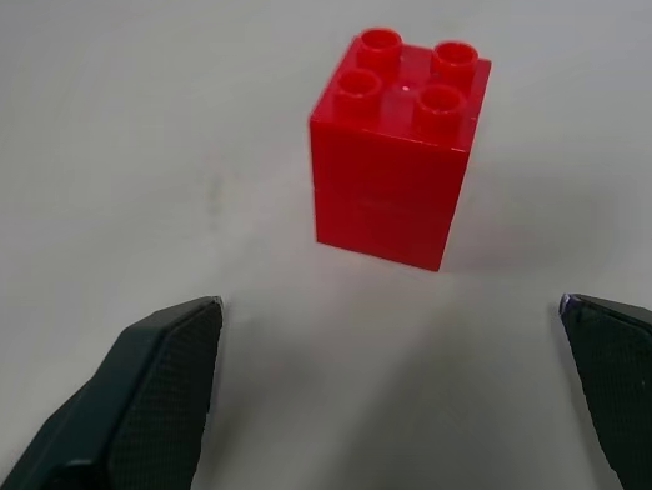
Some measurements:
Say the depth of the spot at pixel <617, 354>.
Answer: Approximately 0.077 metres.
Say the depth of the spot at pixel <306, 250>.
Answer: Approximately 0.116 metres.
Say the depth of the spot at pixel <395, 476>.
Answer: Approximately 0.085 metres.
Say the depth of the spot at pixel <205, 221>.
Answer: Approximately 0.122 metres.
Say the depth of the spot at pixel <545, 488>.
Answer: Approximately 0.082 metres.
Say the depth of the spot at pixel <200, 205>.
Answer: Approximately 0.126 metres.
